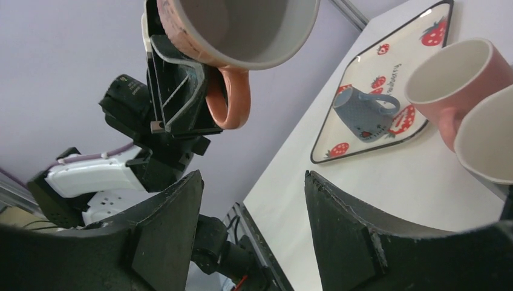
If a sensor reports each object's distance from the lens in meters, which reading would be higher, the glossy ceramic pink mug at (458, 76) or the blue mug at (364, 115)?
the blue mug
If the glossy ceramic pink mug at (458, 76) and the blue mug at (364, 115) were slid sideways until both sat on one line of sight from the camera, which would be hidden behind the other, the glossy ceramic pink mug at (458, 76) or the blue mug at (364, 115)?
the blue mug
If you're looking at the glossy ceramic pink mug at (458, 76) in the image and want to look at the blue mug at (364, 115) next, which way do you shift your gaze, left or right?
left
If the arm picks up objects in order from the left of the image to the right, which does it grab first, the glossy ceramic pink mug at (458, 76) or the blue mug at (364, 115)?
the blue mug
